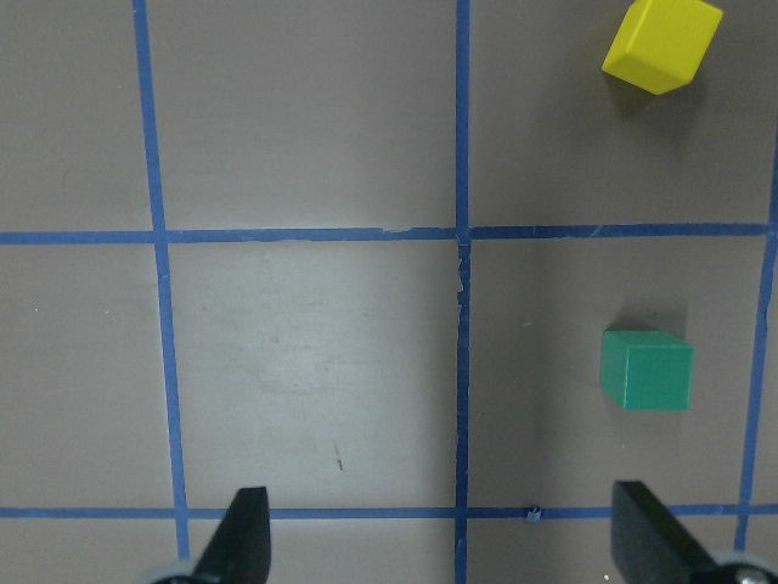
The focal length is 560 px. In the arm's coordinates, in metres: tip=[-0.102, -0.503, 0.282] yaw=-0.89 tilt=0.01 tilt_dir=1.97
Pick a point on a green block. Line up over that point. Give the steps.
Green block: at (647, 364)
Going straight down, the gripper lands at: (412, 324)
Gap right in the picture ≈ 0.167 m
Gap up in the picture ≈ -0.024 m
Picture right, in the arm's axes = (cos(yaw), sin(yaw)) = (cos(-0.89), sin(-0.89)) = (0.629, -0.777)
Picture up, in the arm's axes = (-sin(yaw), cos(yaw)) = (0.777, 0.629)
Move = gap right × picture right + gap up × picture up = 0.167 × (0.629, -0.777) + (-0.024) × (0.777, 0.629) = (0.086, -0.145) m
Goal = tip + move = (-0.102, -0.503) + (0.086, -0.145) = (-0.016, -0.648) m
Length of the move = √(0.086² + (-0.145)²) = 0.169 m
Lined up already (within 0.02 m)? 0.169 ≥ 0.02, so no
